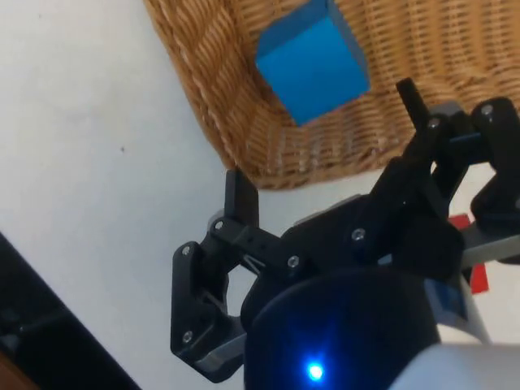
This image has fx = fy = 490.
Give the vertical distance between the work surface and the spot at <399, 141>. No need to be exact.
2 in
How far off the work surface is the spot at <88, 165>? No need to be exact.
0 in
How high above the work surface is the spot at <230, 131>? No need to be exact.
2 in
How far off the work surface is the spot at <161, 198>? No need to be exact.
0 in
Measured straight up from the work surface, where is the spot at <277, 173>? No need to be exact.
2 in
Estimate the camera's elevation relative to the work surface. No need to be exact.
13 in
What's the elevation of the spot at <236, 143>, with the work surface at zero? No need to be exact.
2 in
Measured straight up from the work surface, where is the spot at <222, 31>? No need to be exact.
1 in
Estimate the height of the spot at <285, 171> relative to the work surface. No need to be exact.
2 in
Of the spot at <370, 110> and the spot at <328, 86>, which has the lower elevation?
The spot at <370, 110>
